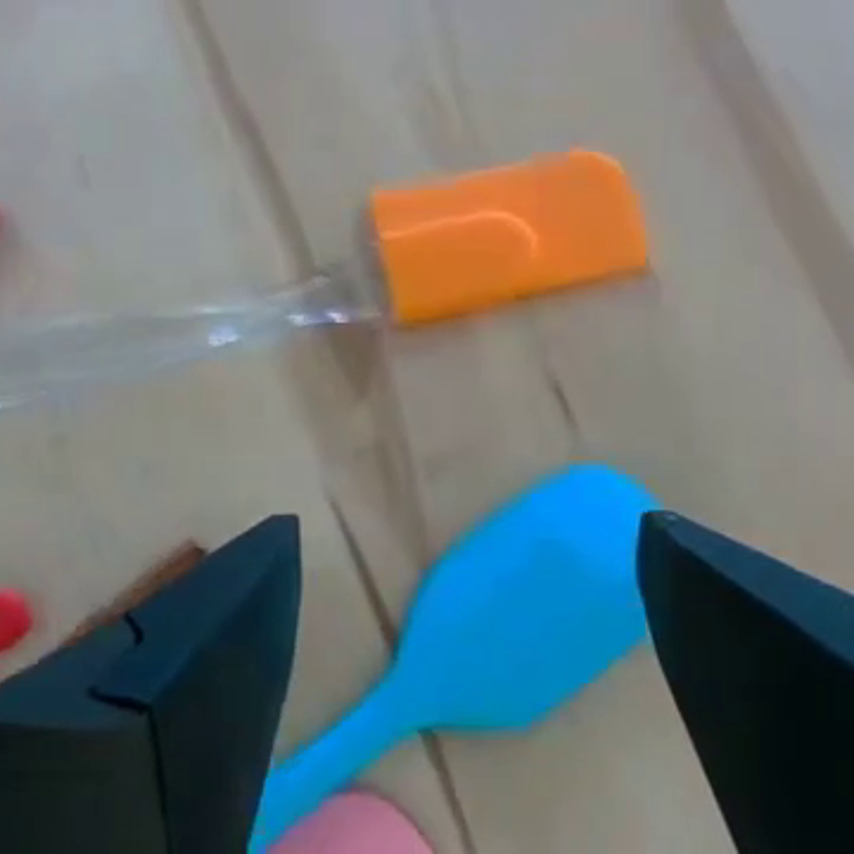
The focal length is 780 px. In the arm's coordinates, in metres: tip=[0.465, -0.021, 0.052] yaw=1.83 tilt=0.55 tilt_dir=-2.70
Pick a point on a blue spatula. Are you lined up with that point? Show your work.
Blue spatula: pixel (501, 622)
Where the gripper would land: (493, 557)
Offset right in the image ≈ 0.002 m
Offset up in the image ≈ -0.014 m
Image right, in the arm's axes = (cos(yaw), sin(yaw)) = (cos(1.83), sin(1.83)) = (-0.256, 0.967)
Image up, in the arm's axes = (-sin(yaw), cos(yaw)) = (-0.967, -0.256)
Move = offset right × image right + offset up × image up = 0.002 × (-0.256, 0.967) + (-0.014) × (-0.967, -0.256) = (0.013, 0.006) m
Goal = tip + move = (0.465, -0.021) + (0.013, 0.006) = (0.478, -0.015) m
Length of the move = √(0.013² + 0.006²) = 0.014 m
Lined up (within 0.02 m)? 0.014 < 0.02, so yes
